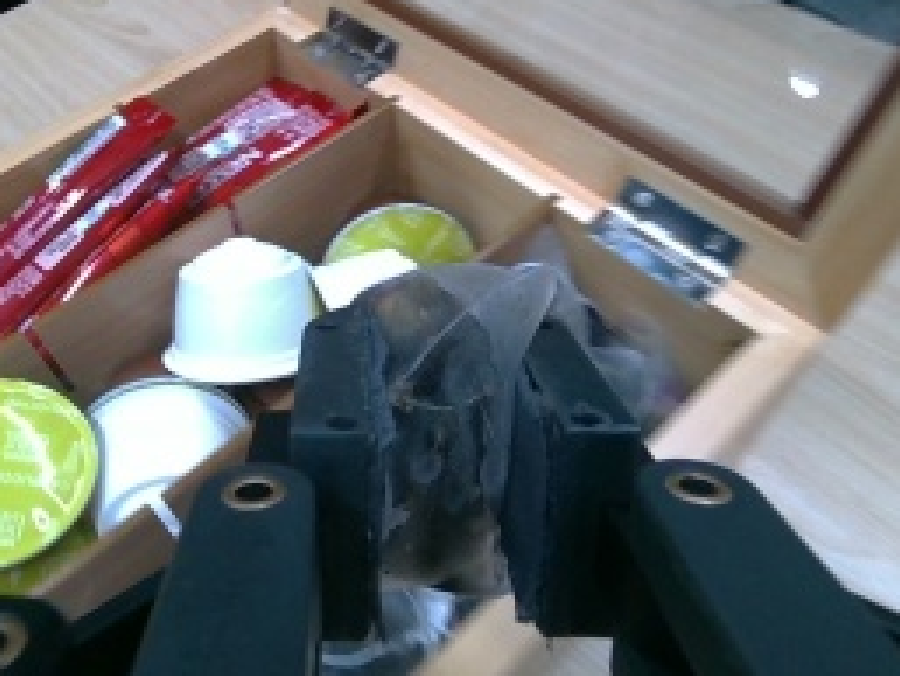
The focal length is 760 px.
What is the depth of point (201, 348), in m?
0.216
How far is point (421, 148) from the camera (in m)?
0.258
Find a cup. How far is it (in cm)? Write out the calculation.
Pixel: (243, 295)
Endpoints: (230, 383), (258, 239)
Apparent span = √((258 − 230)² + (383 − 239)²) = 147 px
Actual span ≈ 4.3 cm
Depth = focal length × actual span / apparent span = 760 × 4.3 / 147 = 22.2 cm
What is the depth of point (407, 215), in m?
0.248
